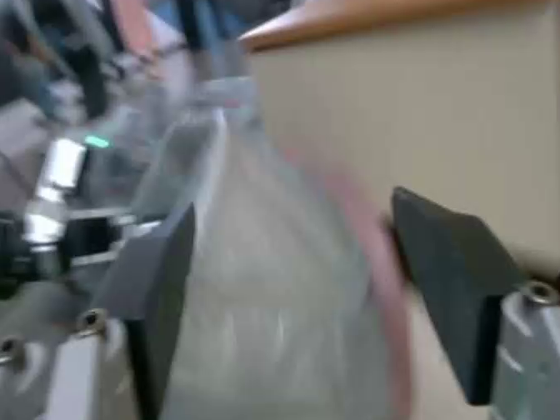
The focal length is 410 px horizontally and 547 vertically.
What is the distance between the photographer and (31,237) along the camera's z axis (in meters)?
0.358

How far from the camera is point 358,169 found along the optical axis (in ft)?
1.460

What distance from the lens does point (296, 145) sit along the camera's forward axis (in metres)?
0.514

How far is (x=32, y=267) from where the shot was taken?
359 mm
